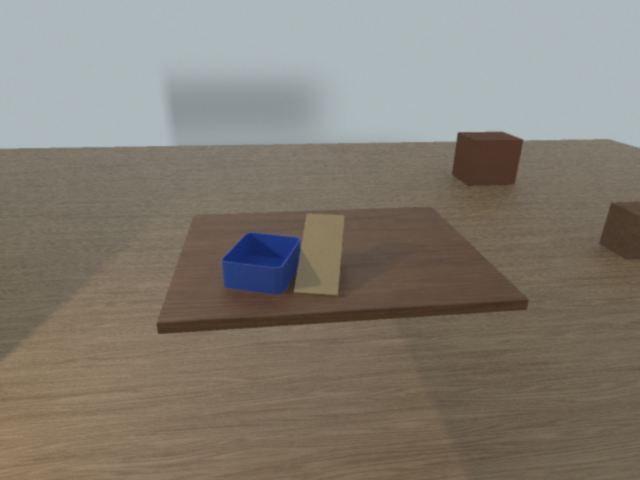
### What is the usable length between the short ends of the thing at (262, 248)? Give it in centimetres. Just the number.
16.8

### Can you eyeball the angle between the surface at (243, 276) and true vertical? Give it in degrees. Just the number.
0

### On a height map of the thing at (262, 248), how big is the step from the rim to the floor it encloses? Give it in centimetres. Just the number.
6.4

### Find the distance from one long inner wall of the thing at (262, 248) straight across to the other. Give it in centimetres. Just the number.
14.0

